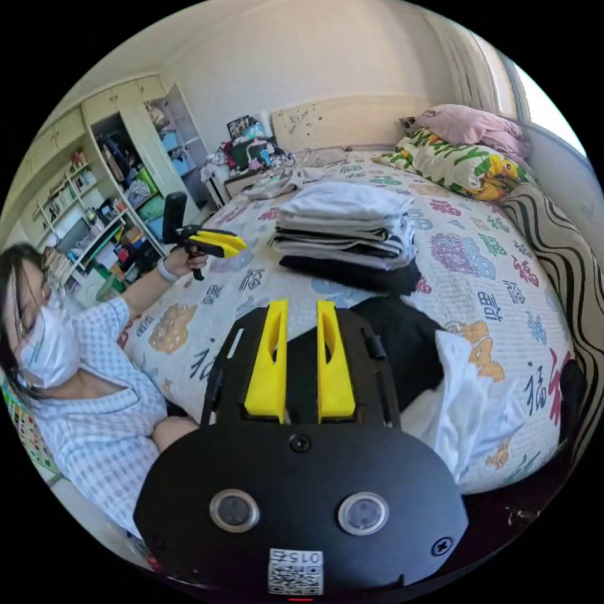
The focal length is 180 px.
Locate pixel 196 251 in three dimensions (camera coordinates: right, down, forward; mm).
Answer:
(-222, -107, 330)

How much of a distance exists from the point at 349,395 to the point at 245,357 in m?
0.048

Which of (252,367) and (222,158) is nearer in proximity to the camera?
(252,367)

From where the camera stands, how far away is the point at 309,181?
2.937 feet

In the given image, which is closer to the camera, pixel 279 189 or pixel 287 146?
pixel 279 189

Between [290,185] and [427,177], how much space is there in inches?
29.52

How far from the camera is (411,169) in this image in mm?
765

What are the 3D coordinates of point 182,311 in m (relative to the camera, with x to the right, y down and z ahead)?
(-0.370, 0.026, 0.477)

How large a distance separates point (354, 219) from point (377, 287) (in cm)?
13.7

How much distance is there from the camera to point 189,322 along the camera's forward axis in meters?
0.438

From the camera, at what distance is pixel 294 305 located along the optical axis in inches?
14.63

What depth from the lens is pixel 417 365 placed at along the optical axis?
0.221 m

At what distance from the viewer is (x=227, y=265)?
53.7cm

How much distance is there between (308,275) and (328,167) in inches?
44.68

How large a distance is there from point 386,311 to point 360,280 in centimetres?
8.6

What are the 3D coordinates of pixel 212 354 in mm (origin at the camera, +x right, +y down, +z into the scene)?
(-198, 115, 351)

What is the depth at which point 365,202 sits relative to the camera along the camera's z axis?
0.956 feet

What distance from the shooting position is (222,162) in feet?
5.129

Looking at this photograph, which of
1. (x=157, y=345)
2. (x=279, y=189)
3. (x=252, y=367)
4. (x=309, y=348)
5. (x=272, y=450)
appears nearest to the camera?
(x=272, y=450)

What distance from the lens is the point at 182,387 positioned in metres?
0.319

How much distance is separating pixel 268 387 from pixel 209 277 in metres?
0.561

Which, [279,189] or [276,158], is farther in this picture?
[276,158]

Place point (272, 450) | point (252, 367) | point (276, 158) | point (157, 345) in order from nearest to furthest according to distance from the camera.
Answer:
point (272, 450), point (252, 367), point (157, 345), point (276, 158)
